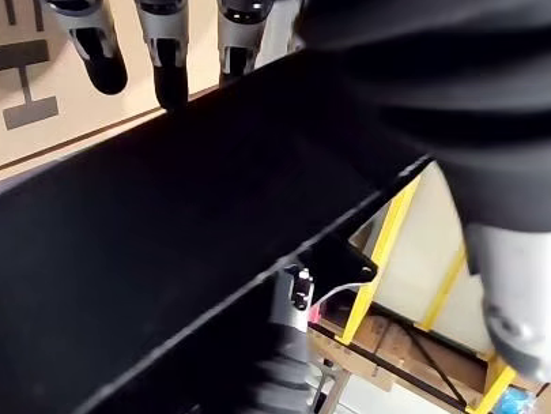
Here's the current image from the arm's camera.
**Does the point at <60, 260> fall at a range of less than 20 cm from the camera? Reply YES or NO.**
YES

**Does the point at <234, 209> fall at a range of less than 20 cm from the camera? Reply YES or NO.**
YES

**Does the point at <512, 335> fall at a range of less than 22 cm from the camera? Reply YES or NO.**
YES

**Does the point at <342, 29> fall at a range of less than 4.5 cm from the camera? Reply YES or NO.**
NO

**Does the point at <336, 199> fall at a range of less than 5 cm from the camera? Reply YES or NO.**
NO

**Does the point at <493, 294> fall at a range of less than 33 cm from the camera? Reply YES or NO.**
YES

